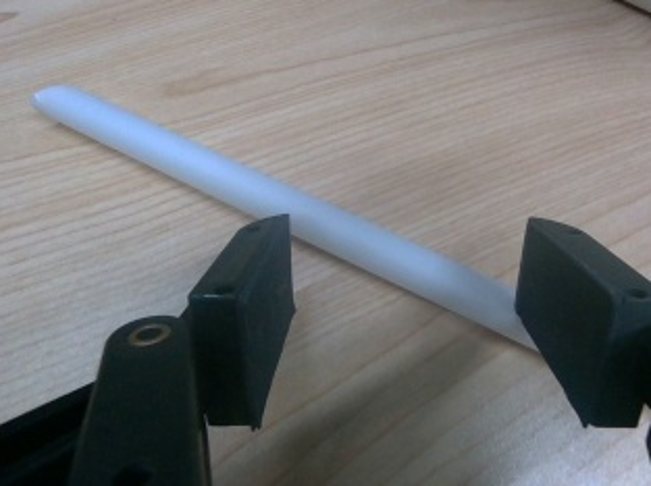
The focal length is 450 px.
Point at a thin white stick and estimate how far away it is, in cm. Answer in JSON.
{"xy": [236, 185], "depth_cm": 12.1}
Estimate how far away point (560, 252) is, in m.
0.082
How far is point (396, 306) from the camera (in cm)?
11.7
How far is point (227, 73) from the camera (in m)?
0.147
